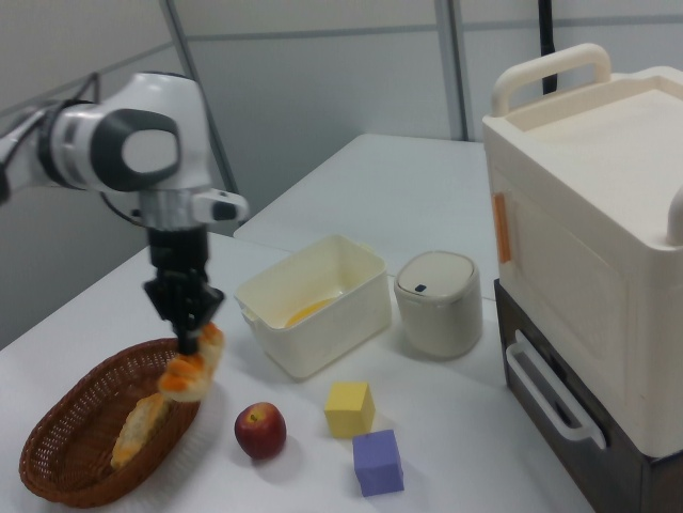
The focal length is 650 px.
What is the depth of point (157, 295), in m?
0.864
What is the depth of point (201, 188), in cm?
78.5
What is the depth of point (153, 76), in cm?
73.1
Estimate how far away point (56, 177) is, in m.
0.728
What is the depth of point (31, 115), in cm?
72.6
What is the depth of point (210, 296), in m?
0.812
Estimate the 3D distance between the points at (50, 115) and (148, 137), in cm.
11.7
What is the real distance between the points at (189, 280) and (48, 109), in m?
0.255
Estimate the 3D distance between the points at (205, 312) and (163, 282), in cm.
7.1
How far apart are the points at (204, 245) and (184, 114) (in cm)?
16.4
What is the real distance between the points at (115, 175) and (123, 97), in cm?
9.1
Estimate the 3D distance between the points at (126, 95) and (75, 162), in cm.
9.3
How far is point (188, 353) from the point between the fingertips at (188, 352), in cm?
1.2
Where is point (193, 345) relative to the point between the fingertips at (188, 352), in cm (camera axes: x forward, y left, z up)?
-1.6, -1.1, 1.1
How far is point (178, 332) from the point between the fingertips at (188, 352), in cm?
3.3
